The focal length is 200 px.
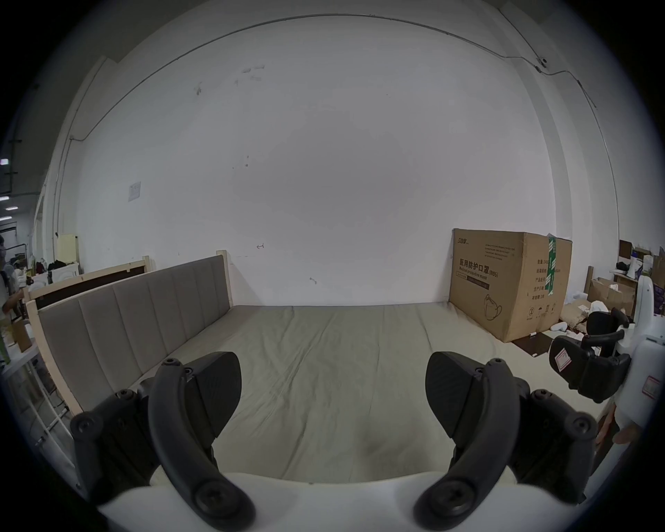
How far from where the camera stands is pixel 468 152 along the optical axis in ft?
3.346

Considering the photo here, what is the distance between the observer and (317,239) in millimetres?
1184

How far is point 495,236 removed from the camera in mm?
739

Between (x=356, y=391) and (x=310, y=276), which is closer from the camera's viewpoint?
(x=356, y=391)

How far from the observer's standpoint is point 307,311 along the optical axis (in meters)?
1.146

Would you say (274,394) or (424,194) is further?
(424,194)

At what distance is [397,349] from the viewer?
72.5cm

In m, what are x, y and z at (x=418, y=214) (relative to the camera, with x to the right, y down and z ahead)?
(0.538, -0.327, 1.135)

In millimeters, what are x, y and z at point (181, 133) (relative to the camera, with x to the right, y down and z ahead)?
(-1233, -1091, 1035)

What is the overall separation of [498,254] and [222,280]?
5.094 feet

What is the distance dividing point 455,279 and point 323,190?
1023 mm

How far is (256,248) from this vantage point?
1.202m

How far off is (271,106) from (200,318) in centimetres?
141.5

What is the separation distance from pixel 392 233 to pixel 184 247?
4.866ft

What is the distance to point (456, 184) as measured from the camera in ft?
3.536

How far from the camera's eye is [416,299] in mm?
1235

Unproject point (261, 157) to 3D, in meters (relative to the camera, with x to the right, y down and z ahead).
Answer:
(-0.458, -0.704, 1.093)

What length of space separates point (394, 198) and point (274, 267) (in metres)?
0.860

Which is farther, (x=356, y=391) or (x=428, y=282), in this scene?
(x=428, y=282)

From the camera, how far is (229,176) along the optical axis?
3.666 feet

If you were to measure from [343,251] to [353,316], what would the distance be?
1.286 feet
